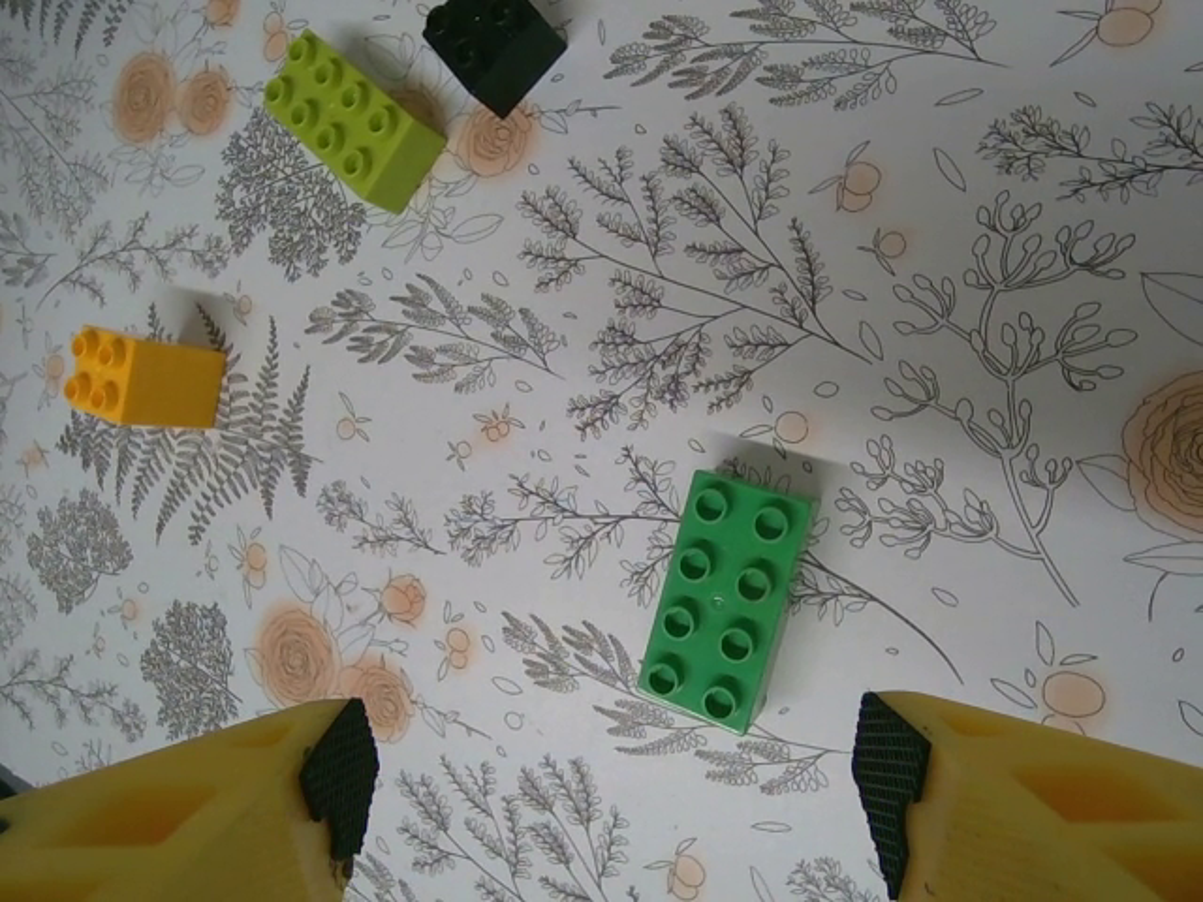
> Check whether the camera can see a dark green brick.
Yes
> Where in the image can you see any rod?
Rod not visible
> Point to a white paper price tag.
Not visible
